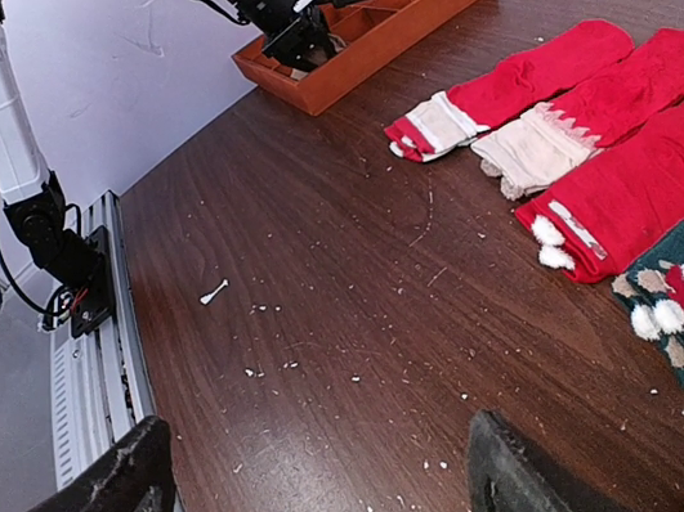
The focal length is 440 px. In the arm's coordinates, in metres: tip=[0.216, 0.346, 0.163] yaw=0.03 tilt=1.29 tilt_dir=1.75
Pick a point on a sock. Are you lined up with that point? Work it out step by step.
Sock: pixel (446, 121)
Where the gripper would land if lowered straight down: (455, 509)
Gap right in the picture ≈ 0.063 m (as if seen from straight overhead; perspective puts the point's pixel left of the landing spot)
Gap up in the picture ≈ 0.300 m
Picture right, in the arm's axes = (cos(yaw), sin(yaw)) = (cos(0.03), sin(0.03)) = (1.000, 0.030)
Picture up, in the arm's axes = (-sin(yaw), cos(yaw)) = (-0.030, 1.000)
Move = gap right * picture right + gap up * picture up = 0.063 * (1.000, 0.030) + 0.300 * (-0.030, 1.000) = (0.054, 0.302) m
Goal = tip + move = (0.216, 0.346) + (0.054, 0.302) = (0.270, 0.648) m
Distance to move = sqrt(0.054^2 + 0.302^2) = 0.307 m
Lined up (within 0.02 m)? 0.307 >= 0.02, so no
